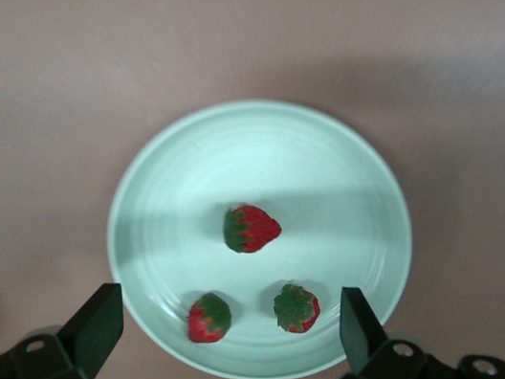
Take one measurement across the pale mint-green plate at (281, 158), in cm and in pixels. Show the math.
Actual size: about 19.9 cm
Opposite edges: (108, 241), (410, 241)
Apparent size = 410 - 108 = 302 px
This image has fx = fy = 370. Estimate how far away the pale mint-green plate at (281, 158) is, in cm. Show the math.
Distance from the camera = focal length * actual size / apparent size = 370 * 19.9 / 302 = 24.4 cm
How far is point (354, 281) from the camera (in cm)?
26.3
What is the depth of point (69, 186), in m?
0.27
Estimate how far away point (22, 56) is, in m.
0.25
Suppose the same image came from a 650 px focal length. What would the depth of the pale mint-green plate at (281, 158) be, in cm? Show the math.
Distance from the camera = focal length * actual size / apparent size = 650 * 19.9 / 302 = 42.8 cm
